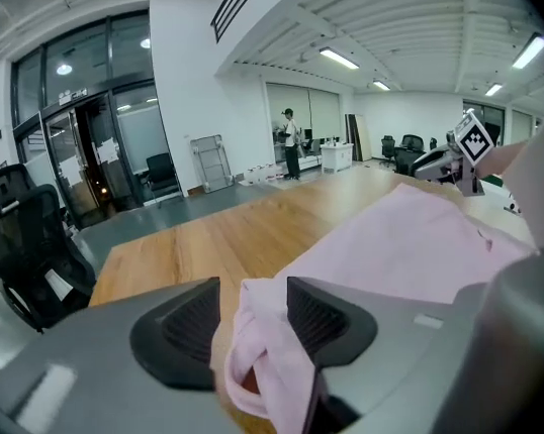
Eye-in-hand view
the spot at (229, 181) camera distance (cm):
309.2
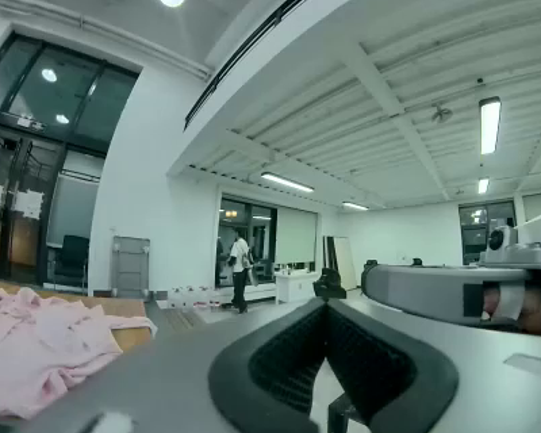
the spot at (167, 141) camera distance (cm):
396.6
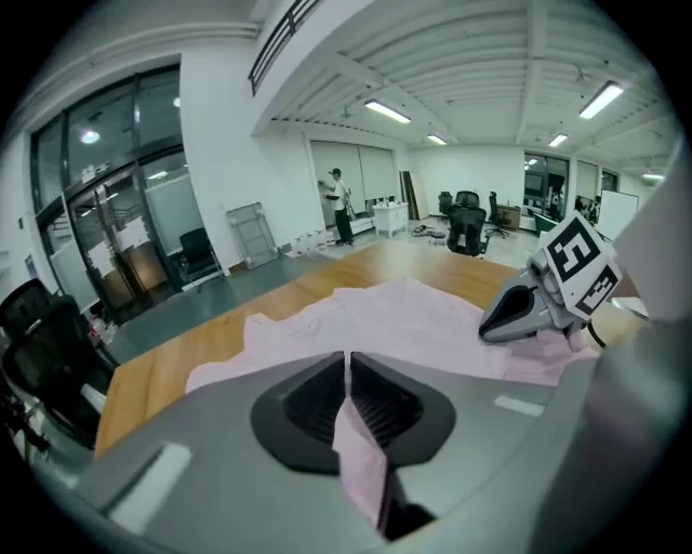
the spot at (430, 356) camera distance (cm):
18.6
